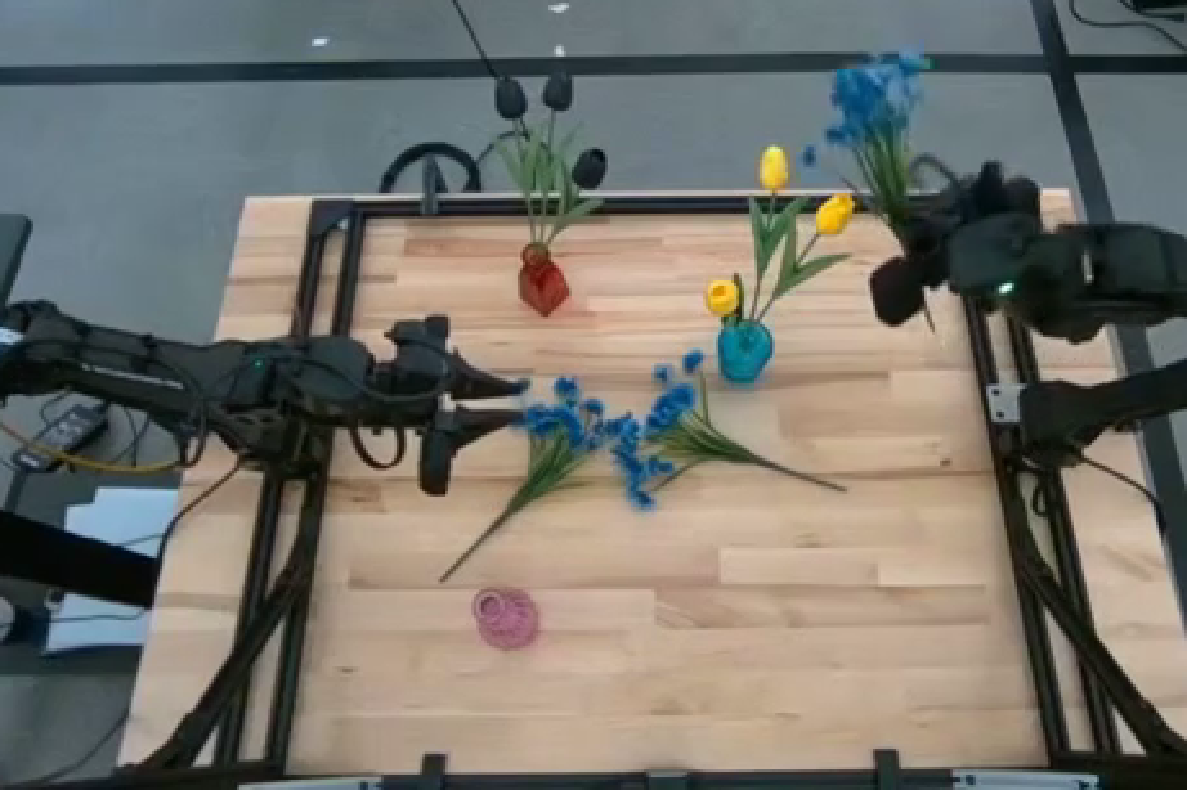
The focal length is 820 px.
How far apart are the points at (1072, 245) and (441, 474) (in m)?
0.569
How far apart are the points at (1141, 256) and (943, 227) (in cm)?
14.6
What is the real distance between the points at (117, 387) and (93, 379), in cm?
2.1
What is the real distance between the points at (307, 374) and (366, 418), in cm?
9.7
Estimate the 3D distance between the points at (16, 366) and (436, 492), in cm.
39.4
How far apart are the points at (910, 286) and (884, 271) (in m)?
0.028
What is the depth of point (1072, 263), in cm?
63.5
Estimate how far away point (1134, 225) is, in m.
0.641
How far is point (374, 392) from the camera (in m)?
0.774
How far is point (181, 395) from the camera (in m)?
0.863
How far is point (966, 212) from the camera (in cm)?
69.4
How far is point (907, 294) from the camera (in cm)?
73.5
